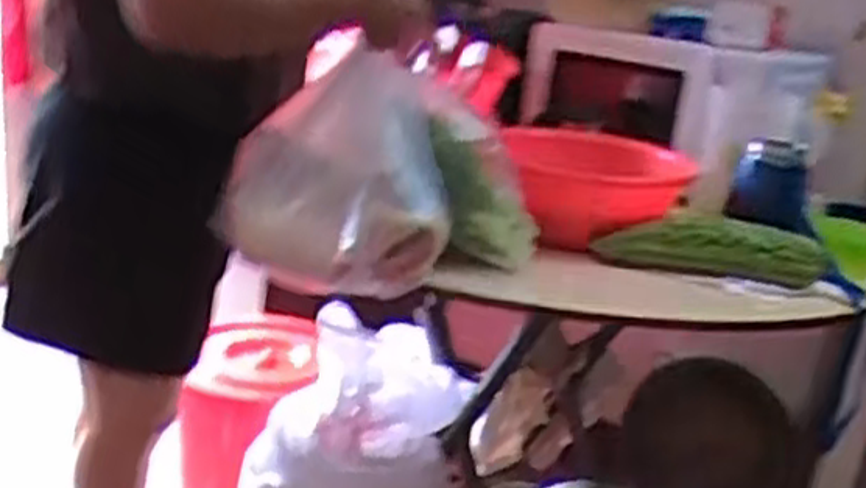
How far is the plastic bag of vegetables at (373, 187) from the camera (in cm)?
126.1
